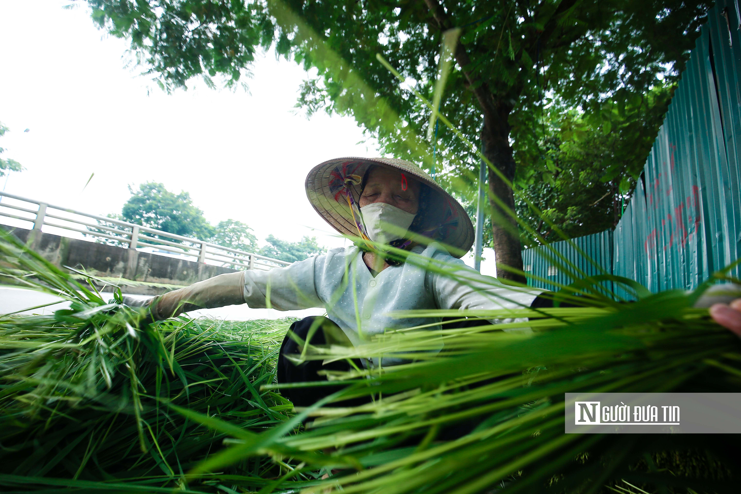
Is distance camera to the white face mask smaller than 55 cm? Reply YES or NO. NO
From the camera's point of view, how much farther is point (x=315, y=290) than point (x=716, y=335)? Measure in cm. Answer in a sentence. Point (x=315, y=290) is 56.8 cm farther back.
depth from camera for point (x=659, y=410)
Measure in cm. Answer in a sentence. It's about 31.8 cm away.
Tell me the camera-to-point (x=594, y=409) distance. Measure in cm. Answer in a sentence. Its depth is about 31.8 cm.
